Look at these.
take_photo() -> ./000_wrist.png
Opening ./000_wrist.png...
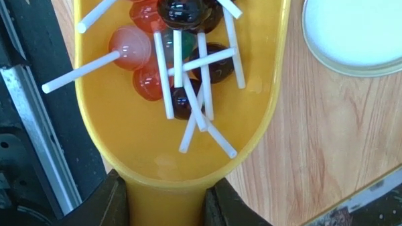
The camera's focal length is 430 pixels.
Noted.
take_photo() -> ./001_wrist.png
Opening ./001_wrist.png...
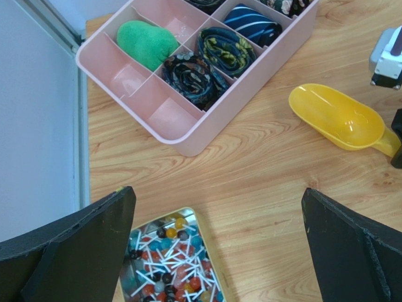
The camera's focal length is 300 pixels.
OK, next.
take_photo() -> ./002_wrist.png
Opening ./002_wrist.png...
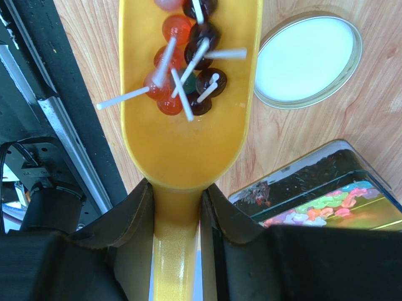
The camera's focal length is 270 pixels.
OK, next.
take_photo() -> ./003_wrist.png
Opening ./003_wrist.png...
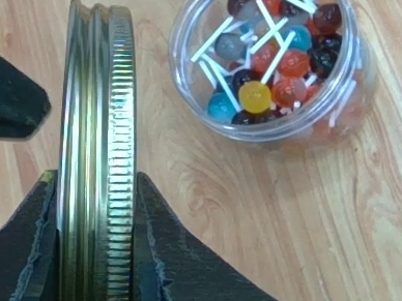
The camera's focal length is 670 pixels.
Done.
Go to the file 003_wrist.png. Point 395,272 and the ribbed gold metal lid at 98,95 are two hundred thirty-seven millimetres apart.
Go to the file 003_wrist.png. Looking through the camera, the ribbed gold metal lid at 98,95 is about one hundred fifteen millimetres away.
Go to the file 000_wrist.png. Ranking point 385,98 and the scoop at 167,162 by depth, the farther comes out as point 385,98.
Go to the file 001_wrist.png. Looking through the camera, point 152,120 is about four hundred seventy-seven millimetres away.
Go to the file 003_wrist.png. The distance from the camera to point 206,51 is three hundred thirty-two millimetres.
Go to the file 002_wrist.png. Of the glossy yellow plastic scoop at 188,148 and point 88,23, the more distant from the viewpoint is point 88,23.
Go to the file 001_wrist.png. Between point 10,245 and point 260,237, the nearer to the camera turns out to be point 10,245.
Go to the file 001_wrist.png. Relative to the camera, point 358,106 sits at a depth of three hundred sixty-six millimetres.
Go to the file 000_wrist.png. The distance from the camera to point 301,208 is three hundred sixty millimetres.
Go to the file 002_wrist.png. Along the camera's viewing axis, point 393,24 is two hundred eighteen millimetres out.
